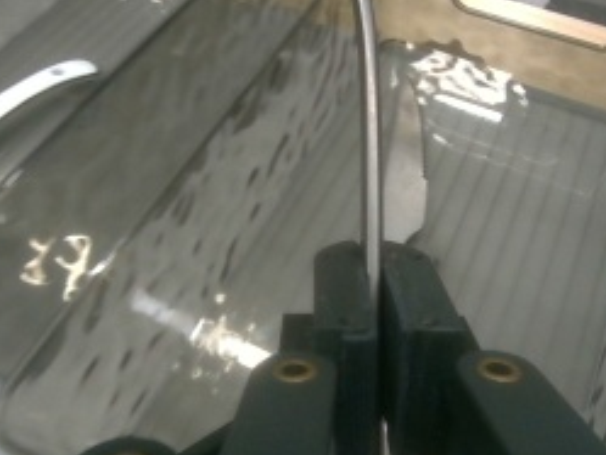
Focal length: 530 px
A string stretched from point (582, 79) to point (181, 183) would measure 21 centimetres.
Looking through the camera, point (181, 183) is about 17 centimetres away.
The z-distance from the camera to point (595, 100) is 27 centimetres.
Straight-line distance, point (273, 307) to point (344, 390): 15 centimetres.
